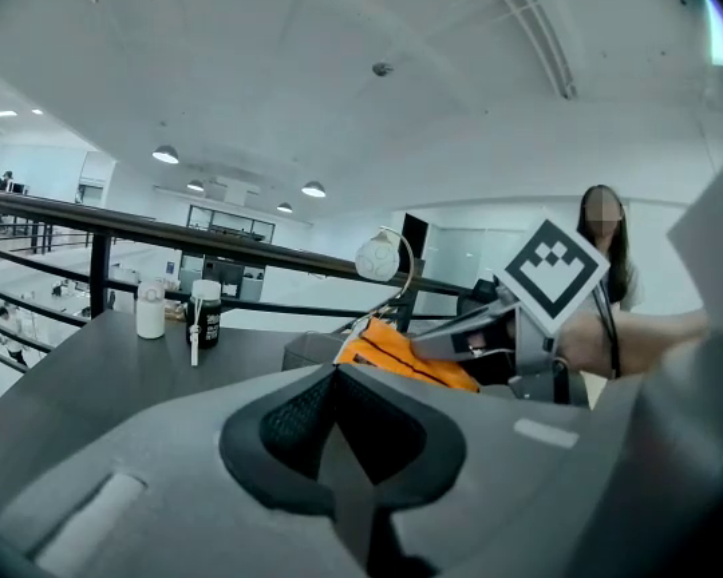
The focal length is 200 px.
* **depth reading for the point at <206, 234>:** 0.5 meters
* **the point at <326, 82> z-depth:** 2.0 meters
* **the point at <247, 121> depth estimate:** 2.6 meters
